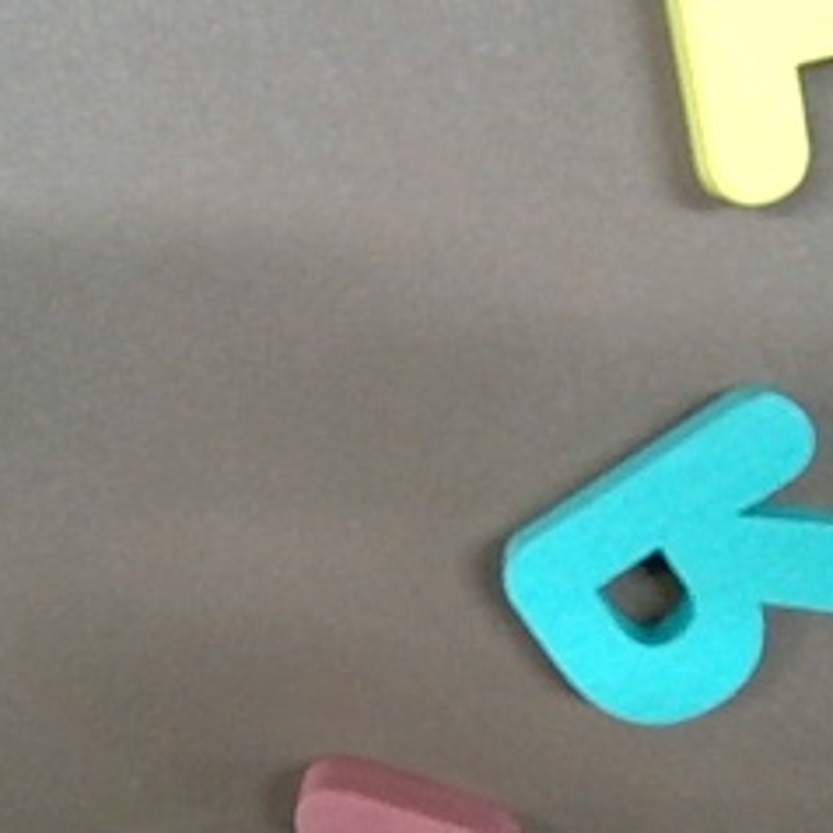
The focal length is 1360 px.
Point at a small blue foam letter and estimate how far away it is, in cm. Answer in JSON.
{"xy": [680, 502], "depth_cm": 13.3}
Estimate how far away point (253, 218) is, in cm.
13.6
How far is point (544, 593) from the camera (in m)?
0.136
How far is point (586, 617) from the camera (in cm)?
13.6
